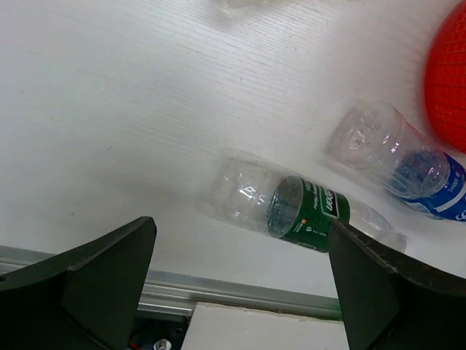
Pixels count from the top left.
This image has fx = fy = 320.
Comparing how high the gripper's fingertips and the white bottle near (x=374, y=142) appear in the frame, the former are lower.
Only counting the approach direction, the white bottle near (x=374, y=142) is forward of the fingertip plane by 17 cm.
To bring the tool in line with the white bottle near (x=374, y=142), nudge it right.
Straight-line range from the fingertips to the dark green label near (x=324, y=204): 15 cm.
